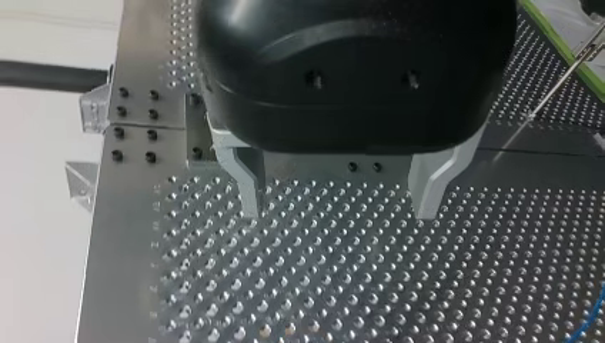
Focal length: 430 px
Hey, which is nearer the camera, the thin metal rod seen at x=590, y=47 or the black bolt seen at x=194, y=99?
Should be the black bolt.
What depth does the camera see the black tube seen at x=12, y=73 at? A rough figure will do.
Roughly 48 centimeters from the viewpoint.
